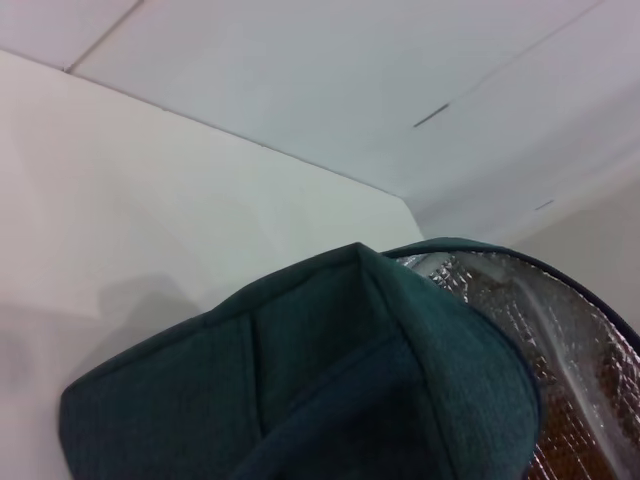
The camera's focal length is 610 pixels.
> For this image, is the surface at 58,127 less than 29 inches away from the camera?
Yes.
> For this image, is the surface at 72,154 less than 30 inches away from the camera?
Yes.
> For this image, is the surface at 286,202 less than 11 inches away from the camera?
No.
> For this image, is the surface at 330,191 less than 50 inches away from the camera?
Yes.
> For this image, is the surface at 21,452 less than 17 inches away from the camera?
Yes.
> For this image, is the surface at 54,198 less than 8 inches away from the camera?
No.
